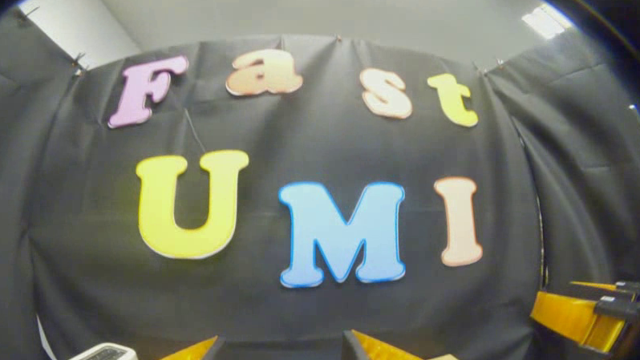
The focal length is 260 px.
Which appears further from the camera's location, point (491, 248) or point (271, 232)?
point (491, 248)

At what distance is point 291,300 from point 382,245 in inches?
12.57

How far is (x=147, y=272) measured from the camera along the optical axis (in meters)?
0.574

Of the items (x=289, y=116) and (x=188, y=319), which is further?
(x=289, y=116)

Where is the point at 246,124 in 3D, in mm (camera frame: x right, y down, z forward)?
(-222, -204, 772)

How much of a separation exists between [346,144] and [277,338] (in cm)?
69.5

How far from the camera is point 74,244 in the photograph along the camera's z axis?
53.0 cm

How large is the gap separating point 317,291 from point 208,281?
31.1 centimetres

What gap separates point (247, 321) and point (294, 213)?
37.7 centimetres

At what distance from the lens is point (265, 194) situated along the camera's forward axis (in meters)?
0.712

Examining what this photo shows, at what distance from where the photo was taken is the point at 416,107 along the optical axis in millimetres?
888

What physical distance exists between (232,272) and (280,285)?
0.142m

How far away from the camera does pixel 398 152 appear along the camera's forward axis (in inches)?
32.42

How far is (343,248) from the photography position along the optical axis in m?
0.697

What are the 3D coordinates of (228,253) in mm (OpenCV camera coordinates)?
(-250, 226, 641)

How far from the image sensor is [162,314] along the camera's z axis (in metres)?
0.545

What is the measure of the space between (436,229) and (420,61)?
78.0 centimetres

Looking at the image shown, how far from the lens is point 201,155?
2.351ft

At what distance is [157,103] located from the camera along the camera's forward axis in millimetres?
756

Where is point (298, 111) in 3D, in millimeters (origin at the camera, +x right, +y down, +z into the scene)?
(-61, -253, 808)

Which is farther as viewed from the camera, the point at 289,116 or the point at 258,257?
the point at 289,116
